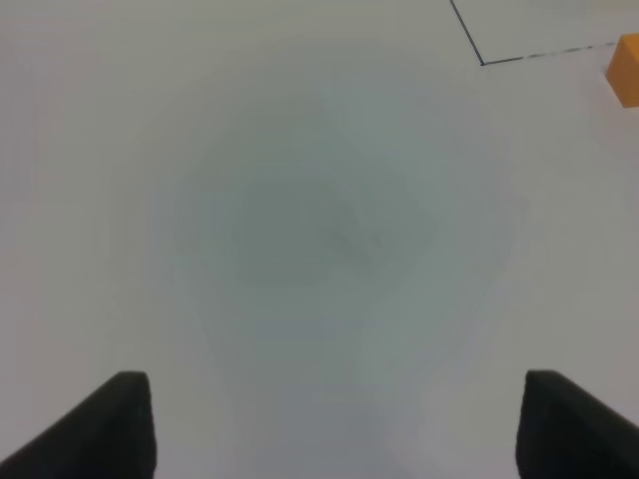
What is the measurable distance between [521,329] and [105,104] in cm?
36.8

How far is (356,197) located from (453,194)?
68 mm

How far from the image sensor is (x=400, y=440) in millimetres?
335

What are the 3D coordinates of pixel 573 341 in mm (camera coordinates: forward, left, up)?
(363, -151, -63)

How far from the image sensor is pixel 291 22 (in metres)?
0.55

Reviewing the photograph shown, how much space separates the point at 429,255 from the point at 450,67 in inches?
7.42

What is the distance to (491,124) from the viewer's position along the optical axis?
0.47 metres

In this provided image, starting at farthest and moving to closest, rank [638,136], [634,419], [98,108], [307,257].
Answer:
[98,108], [638,136], [307,257], [634,419]

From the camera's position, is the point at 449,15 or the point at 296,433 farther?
the point at 449,15

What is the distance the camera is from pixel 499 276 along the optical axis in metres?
0.39

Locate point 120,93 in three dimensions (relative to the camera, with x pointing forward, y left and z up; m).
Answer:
(0.512, 0.166, 0.120)

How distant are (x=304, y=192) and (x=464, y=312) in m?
0.14

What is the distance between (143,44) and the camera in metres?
0.55

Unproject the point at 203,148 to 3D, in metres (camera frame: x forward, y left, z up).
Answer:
(0.471, 0.089, 0.068)

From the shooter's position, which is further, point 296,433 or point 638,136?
point 638,136

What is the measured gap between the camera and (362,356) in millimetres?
365

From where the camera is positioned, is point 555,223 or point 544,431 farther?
point 555,223

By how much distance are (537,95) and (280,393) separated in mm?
309

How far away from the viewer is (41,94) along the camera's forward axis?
51.7 centimetres

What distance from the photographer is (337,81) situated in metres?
0.51

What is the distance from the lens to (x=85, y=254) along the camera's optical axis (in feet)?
1.38

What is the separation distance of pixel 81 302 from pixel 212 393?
0.11m

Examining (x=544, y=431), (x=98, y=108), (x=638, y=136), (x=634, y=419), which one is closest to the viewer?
(x=544, y=431)
